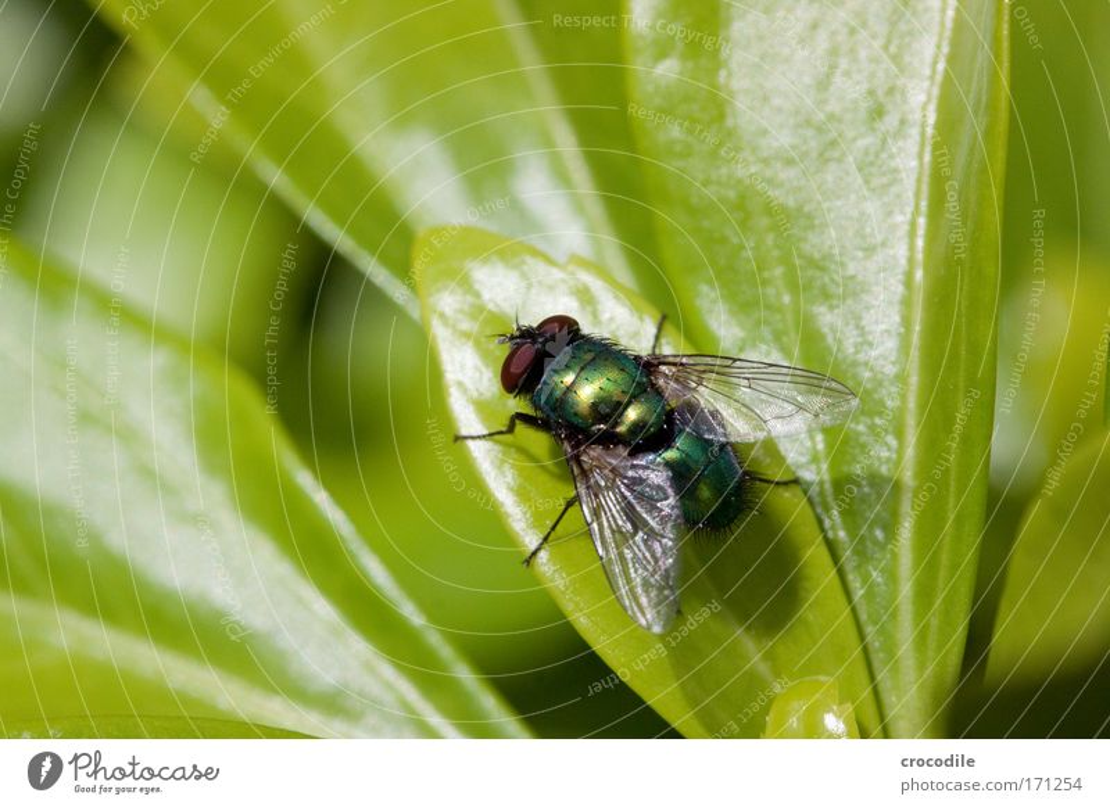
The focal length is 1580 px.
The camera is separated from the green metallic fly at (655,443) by 5 centimetres.
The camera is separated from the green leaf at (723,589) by 5 centimetres.
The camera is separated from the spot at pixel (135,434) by 5 centimetres.
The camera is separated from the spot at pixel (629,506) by 5 centimetres.
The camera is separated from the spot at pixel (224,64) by 5 centimetres.
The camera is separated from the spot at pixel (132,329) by 5 centimetres.
